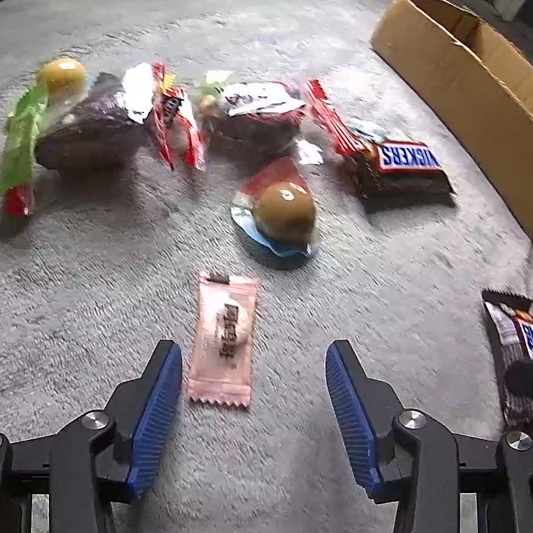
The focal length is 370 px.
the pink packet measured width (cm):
2.1
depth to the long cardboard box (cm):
19.3
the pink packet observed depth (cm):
12.7
